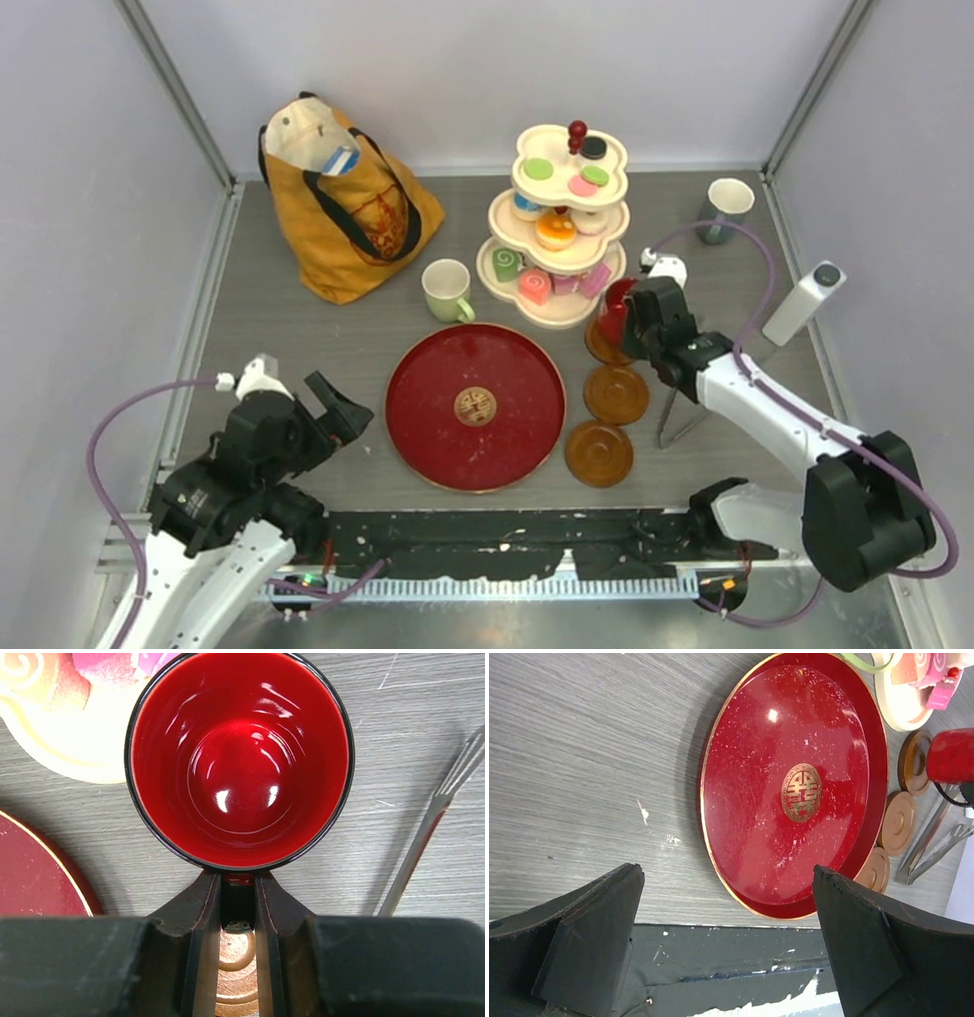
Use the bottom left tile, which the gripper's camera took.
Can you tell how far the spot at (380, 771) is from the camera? 21.8 centimetres
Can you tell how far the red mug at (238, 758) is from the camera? 16.0 centimetres
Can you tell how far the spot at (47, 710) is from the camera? 20.6 centimetres
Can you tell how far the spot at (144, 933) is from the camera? 3.9 centimetres
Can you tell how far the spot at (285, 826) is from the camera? 14.7 centimetres
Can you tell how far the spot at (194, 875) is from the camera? 23.5 centimetres
